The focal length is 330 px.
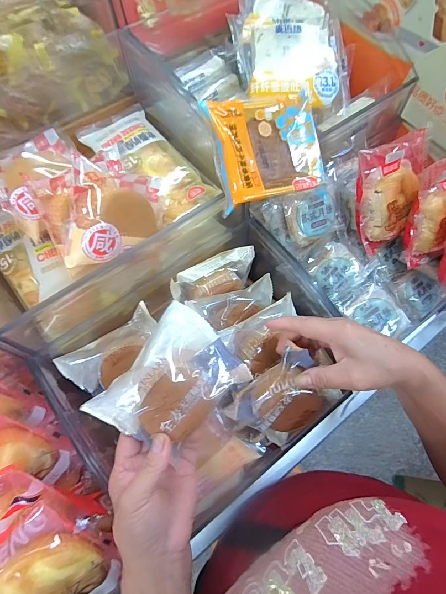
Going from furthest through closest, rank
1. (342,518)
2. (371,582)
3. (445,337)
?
(445,337) → (342,518) → (371,582)

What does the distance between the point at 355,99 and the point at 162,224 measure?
1.117 ft

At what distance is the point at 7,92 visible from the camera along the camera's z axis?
16.41 inches

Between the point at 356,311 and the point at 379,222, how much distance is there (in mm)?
115

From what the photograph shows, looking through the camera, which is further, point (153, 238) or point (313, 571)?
point (153, 238)

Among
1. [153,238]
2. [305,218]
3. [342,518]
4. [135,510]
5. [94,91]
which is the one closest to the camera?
[342,518]

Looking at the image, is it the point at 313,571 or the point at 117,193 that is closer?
the point at 313,571

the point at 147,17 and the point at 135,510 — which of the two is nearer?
the point at 135,510

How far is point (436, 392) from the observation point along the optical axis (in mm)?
291

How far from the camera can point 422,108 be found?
1.504 ft

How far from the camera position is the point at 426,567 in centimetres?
18.3

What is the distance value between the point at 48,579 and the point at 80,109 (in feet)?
1.729

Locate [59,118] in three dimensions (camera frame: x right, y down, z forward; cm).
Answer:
(-21.6, -23.6, 47.3)

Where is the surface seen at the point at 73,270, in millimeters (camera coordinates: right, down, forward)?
(-161, -27, 373)

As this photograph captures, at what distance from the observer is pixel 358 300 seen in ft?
1.301

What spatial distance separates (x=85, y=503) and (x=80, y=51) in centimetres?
51.6

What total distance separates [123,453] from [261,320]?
0.673 feet

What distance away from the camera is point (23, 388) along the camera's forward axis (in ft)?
1.154

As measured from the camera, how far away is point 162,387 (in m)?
0.292

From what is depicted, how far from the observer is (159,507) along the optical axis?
271 millimetres

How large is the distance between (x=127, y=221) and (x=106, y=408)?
0.179m

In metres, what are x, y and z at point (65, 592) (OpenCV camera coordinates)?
(-0.130, 0.246, 0.268)

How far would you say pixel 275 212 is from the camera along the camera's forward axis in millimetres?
411
